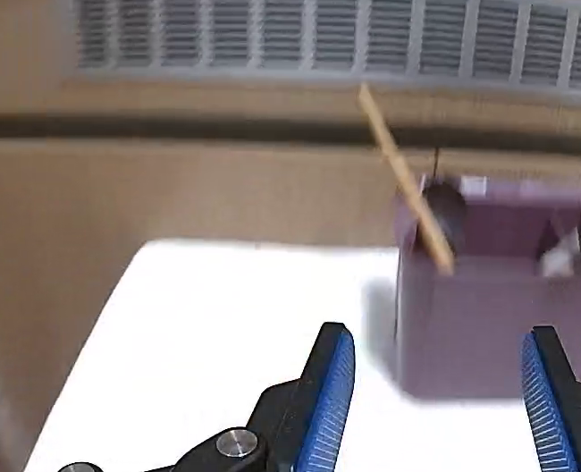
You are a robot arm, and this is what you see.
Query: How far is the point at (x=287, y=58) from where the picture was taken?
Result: Roughly 37.8 cm from the viewpoint.
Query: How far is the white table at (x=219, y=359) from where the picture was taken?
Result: Roughly 34.8 cm from the viewpoint.
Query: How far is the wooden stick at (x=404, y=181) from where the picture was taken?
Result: Roughly 30.9 cm from the viewpoint.
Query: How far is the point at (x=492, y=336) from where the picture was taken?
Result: Roughly 27.2 cm from the viewpoint.
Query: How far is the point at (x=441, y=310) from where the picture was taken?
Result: Roughly 26.7 cm from the viewpoint.
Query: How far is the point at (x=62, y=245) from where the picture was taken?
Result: Roughly 48.9 cm from the viewpoint.
